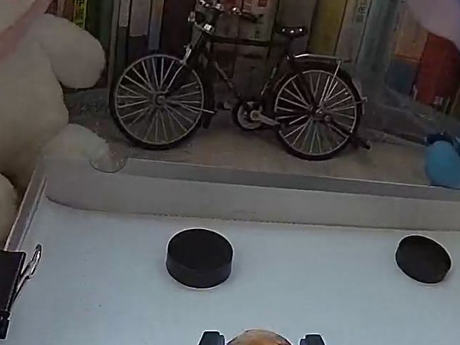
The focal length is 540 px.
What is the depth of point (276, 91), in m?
0.366
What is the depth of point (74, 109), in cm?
35.0
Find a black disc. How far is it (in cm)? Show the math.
Location: (198, 258)
Edge pixels: (167, 256), (232, 261)
Size in pixels = √((232 - 167)² + (261 - 256)²) = 65 px
Actual size ≈ 3.2 cm
Distance = focal length × actual size / size in pixels = 540 × 3.2 / 65 = 26.6 cm
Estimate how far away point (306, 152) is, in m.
0.379
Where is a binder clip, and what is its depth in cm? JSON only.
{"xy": [0, 280], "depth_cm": 19.8}
